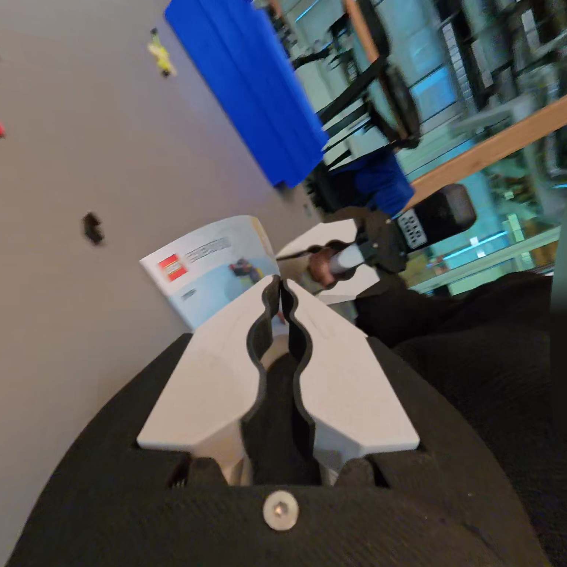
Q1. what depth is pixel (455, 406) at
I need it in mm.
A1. 259 mm

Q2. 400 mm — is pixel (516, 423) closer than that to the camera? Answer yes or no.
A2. yes

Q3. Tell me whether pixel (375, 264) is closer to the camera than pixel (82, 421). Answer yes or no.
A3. no

